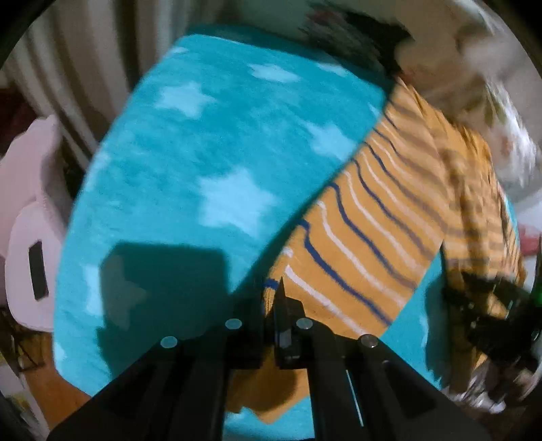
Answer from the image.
- At what distance from the camera does the point at x=215, y=81 appear? (in m) Digits only.
= 0.167
- Checking: how far is the point at x=248, y=394 from my camera right now? (in m) Digits only.
= 0.099
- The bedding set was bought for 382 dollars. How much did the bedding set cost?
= It cost 382 dollars.
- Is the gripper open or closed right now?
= It looks closed, or very nearly so, with its black fingers close together.
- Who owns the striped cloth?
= The photo can't tell me who owns it.
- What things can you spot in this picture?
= I can see a teal fabric with pale stars, a tan cloth with dark stripes, a pale pink seat off to the left and a black gripper.
- Please report the distance between the lens and the teal star blanket at x=203, y=152. (in m) Digits only.
= 0.147
- For this image, is the camera closer to the point at x=396, y=151 or not, when compared with the point at x=184, y=347? (Y/N)
= N
